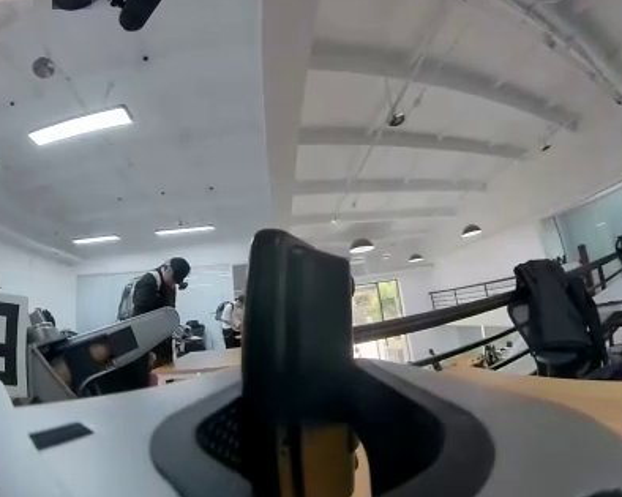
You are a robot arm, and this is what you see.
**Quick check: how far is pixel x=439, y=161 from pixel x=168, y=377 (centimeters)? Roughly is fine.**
578 centimeters

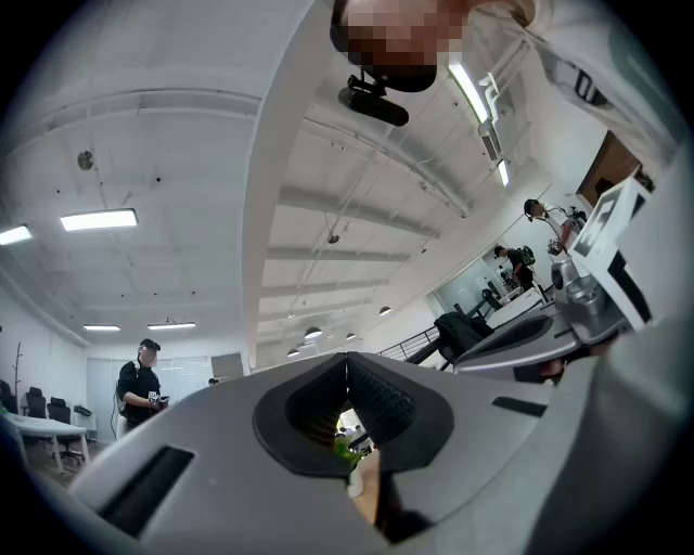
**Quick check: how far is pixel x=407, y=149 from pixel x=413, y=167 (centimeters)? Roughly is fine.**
39 centimeters

